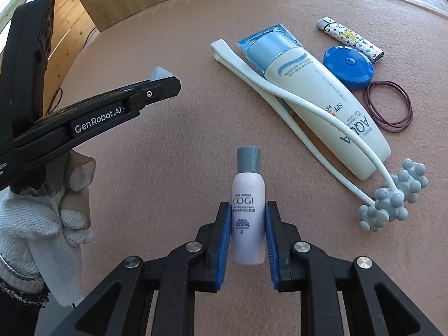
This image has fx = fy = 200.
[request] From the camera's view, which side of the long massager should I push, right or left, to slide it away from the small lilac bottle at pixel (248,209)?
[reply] left
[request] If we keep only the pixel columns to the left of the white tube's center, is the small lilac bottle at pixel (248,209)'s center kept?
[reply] yes
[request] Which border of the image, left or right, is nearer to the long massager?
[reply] right
